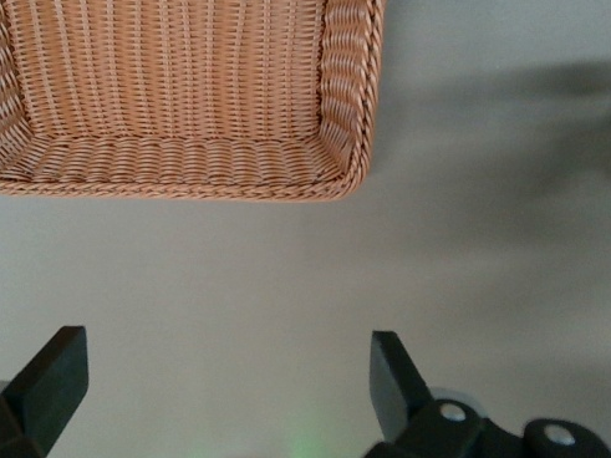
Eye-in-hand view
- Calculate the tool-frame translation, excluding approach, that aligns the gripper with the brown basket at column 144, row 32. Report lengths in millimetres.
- Shift 90 mm left and 162 mm up.
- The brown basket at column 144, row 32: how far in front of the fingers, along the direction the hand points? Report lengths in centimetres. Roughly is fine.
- Approximately 27 cm.
